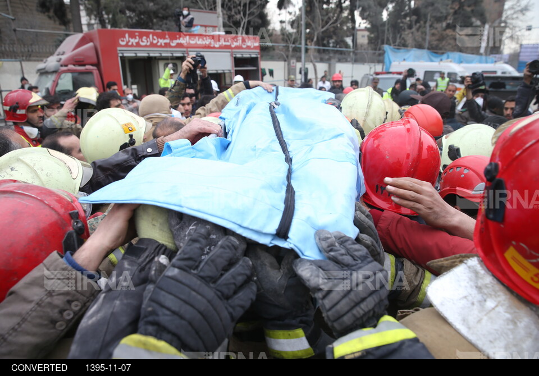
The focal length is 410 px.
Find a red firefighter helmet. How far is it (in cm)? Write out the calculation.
Position in the image: (397, 160)
Edges: (369, 203), (418, 125)
Apparent span = sqrt((418 - 369)**2 + (203 - 125)**2) = 92 px
Physical span ~ 27.9 cm
Distance from the camera = focal length * physical span / apparent span = 410 * 27.9 / 92 = 124.3 cm
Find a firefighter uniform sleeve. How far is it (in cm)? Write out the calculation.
Position in the image: (379, 343)
Edges: (327, 348), (422, 343)
Apparent span = sqrt((422 - 327)**2 + (348 - 343)**2) = 95 px
Physical span ~ 19.1 cm
Distance from the camera = focal length * physical span / apparent span = 410 * 19.1 / 95 = 82.4 cm
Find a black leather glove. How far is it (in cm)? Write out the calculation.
Position in the image: (199, 295)
Edges: (163, 340), (241, 243)
Apparent span = sqrt((241 - 163)**2 + (340 - 243)**2) = 124 px
Physical span ~ 25.1 cm
Distance from the camera = focal length * physical span / apparent span = 410 * 25.1 / 124 = 83.0 cm
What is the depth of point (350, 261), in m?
0.89
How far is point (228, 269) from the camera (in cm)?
89.2
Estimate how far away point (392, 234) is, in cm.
116.0
